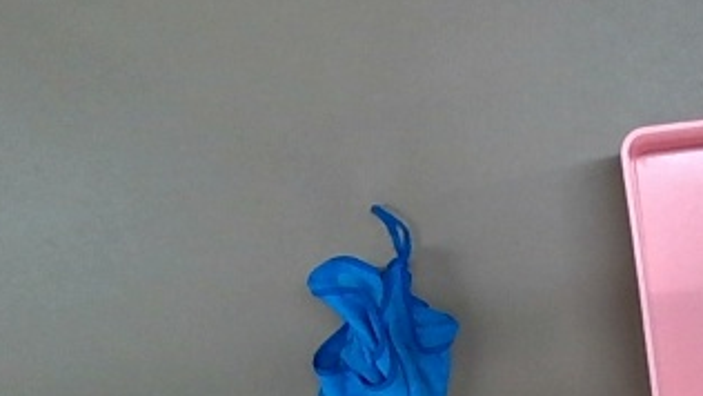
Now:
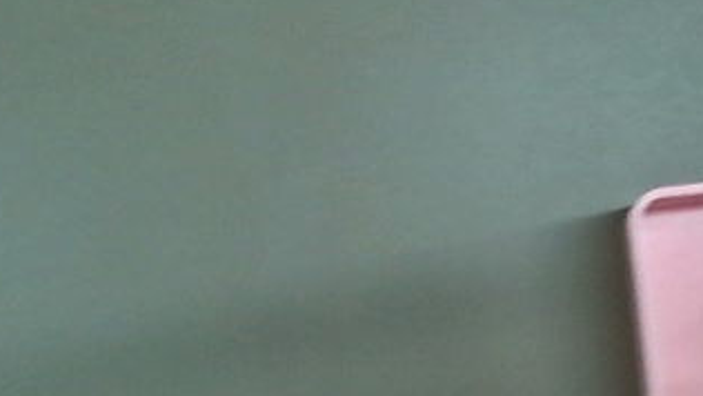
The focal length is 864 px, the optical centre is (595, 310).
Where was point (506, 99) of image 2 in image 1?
[537, 64]
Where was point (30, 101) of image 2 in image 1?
[183, 75]
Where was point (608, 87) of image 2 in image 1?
[617, 53]
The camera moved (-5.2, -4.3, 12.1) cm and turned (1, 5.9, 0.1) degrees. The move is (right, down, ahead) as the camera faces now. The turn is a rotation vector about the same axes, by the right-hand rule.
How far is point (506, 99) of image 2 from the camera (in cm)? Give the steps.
Same point in image 1: (537, 64)
Lens distortion: small
Corrected for the turn = (537, 64) rotated by (-1, -5.9, -0.1) degrees = (447, 77)
Parallax in x = 447 − 506 = -59 px
Pixels from centre = 447 − 595 = -148 px
Depth = (focal length × move right − pixels from centre × move ahead) / parallax = (864 × (-5.2) − (-148) × 12.1) / (-59) = (-4492.8 − (-1790.8)) / (-59) = -2702 / (-59) = 45.8 cm
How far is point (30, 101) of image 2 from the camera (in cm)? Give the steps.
Same point in image 1: (183, 75)
Lens distortion: too large to triangulate
Depth by eye ≈ 43.8 cm
